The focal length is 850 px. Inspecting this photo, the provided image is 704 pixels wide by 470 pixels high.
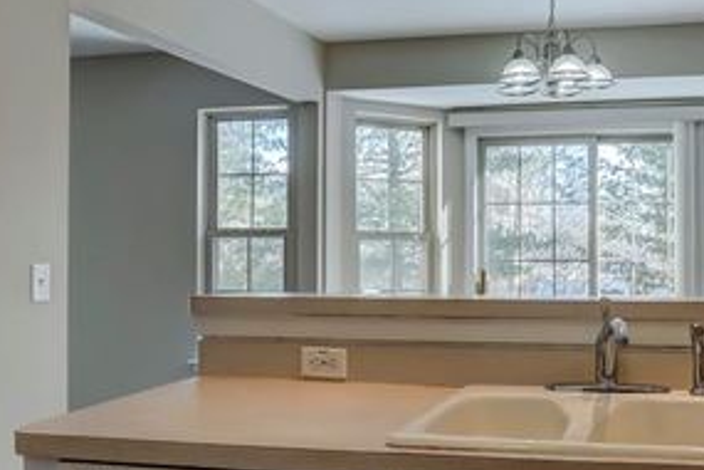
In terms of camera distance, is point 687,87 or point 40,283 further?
point 687,87

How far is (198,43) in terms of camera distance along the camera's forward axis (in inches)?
156

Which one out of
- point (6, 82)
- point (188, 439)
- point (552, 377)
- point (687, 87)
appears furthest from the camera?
point (687, 87)

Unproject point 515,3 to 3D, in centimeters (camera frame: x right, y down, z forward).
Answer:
(84, -116, 434)

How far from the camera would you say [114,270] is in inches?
199

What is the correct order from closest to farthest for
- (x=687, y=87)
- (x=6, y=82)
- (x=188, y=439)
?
(x=188, y=439) < (x=6, y=82) < (x=687, y=87)

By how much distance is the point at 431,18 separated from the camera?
4.67m

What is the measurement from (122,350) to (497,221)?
7.88 feet

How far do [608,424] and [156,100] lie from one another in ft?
13.2

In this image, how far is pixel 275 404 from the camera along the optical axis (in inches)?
66.6

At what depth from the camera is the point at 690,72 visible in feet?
14.7

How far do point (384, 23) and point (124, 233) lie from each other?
186cm

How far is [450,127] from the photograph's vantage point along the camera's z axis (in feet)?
18.3

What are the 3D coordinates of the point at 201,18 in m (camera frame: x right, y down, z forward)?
(-0.63, -0.93, 3.99)

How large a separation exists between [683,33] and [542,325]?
3322 millimetres

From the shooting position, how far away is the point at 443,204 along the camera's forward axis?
18.1 ft

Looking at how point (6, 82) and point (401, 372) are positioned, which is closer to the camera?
point (401, 372)

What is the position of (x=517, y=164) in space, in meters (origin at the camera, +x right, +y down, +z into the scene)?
(1.09, -0.46, 5.53)

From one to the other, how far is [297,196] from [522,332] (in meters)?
3.22

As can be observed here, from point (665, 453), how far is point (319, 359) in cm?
104

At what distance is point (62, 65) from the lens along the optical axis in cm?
314

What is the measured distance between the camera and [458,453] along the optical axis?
1205mm

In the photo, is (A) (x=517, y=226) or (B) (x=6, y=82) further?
(A) (x=517, y=226)
